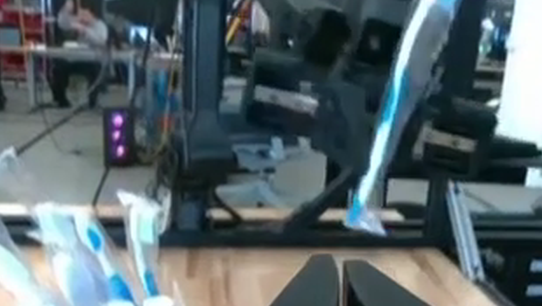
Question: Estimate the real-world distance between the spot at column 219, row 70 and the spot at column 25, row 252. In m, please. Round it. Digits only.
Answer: 0.33

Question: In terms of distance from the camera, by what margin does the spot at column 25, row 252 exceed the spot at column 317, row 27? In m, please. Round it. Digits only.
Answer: 0.33

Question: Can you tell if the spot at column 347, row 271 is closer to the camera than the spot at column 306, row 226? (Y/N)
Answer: Y.

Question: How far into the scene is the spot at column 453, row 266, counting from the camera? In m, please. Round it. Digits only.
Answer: 0.75

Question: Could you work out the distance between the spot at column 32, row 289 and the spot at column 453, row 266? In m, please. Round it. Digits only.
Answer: 0.60

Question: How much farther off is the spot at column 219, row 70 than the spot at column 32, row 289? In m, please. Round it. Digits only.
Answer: 0.42

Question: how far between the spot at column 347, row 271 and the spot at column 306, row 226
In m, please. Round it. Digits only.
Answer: 0.72

